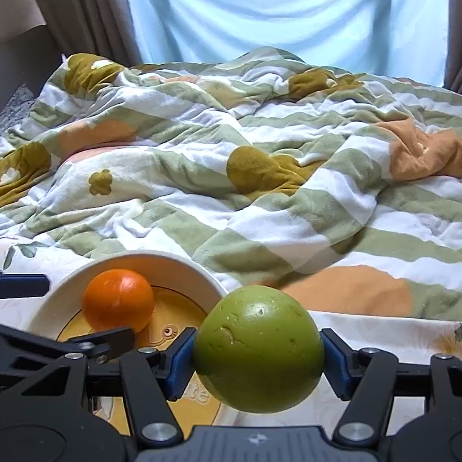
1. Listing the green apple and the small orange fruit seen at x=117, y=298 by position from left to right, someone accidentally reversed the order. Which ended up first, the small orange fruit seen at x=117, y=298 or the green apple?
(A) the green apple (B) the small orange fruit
(A)
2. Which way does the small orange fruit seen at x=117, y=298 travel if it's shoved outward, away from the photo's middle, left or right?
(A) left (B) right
(A)
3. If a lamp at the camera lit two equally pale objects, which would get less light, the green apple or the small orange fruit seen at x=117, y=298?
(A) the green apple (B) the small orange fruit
(B)
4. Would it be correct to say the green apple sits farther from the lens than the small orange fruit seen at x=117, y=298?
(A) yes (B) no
(B)
